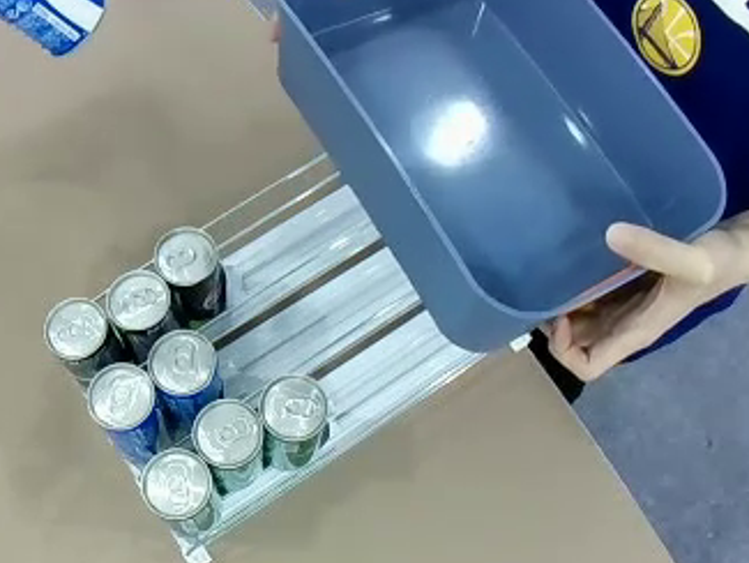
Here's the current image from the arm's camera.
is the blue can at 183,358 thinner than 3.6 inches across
Yes.
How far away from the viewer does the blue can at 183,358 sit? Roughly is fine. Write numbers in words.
Twenty-four inches.
